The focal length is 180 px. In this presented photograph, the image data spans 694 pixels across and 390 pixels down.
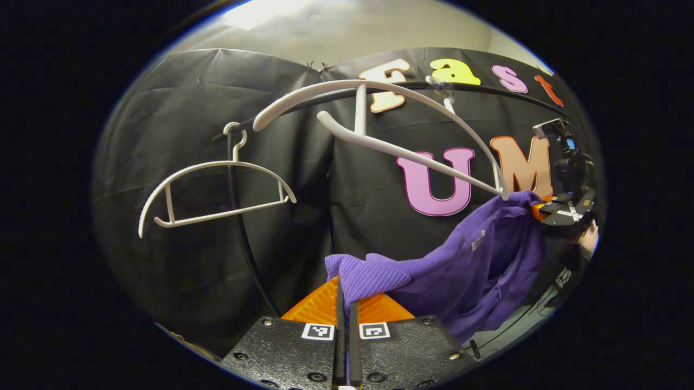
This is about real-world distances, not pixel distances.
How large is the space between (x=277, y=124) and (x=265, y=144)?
11.8 centimetres

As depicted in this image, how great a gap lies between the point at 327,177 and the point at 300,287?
1.757ft

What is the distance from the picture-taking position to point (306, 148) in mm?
657

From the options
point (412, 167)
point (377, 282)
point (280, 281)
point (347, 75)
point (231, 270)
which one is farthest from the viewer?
point (347, 75)

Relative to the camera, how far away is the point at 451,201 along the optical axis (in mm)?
543

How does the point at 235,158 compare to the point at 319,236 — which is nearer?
the point at 235,158

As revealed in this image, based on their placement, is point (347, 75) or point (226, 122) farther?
point (347, 75)

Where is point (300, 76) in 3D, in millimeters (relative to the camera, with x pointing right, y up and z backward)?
(-248, 747, -698)

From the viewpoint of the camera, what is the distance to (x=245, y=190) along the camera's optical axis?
1.501 feet

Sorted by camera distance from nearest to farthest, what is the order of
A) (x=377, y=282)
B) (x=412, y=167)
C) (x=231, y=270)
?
(x=377, y=282) < (x=231, y=270) < (x=412, y=167)

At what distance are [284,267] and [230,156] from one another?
1.492 ft

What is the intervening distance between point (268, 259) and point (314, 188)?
35.6 centimetres

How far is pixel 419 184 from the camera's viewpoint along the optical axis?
1.978 feet

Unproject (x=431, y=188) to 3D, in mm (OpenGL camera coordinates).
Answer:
(313, 38, -581)

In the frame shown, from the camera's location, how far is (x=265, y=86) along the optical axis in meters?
0.522

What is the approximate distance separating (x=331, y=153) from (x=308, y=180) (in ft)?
0.694

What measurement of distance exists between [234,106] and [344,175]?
0.552 meters

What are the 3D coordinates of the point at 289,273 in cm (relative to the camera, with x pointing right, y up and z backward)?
(-20.3, -30.9, -53.8)

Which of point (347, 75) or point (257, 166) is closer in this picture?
point (257, 166)

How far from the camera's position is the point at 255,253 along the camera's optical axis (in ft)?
1.495

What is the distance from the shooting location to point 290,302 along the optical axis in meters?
0.503

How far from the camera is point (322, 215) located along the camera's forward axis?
2.338 ft

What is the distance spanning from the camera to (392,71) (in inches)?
23.85
